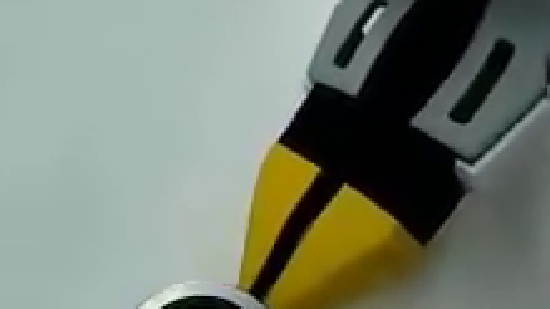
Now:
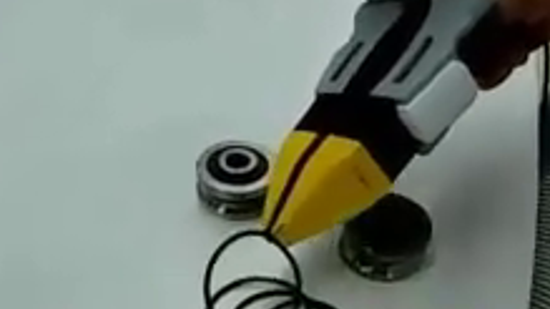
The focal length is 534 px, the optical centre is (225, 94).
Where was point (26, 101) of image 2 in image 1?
out of view
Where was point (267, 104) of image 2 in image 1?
[238, 151]
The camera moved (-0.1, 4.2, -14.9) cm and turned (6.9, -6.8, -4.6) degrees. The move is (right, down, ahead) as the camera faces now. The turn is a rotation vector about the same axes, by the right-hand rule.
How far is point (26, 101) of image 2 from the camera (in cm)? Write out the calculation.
In image 1: out of view, so can't triangulate
Depth ≈ 35.7 cm
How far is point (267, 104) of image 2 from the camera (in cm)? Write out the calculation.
In image 1: (238, 151)
Lens distortion: small
Corrected for the turn = (238, 151) rotated by (-6.9, 6.8, 4.6) degrees = (295, 222)
Disparity in y = 222 - 104 = 118 px
Pixels from centre = 222 - 94 = 128 px
Depth = (focal length * move down - pixels from centre * move ahead) / disparity = (534 * 4.2 - 128 * (-14.9)) / 118 = (2242.8 - (-1907.2)) / 118 = 4150 / 118 = 35.2 cm
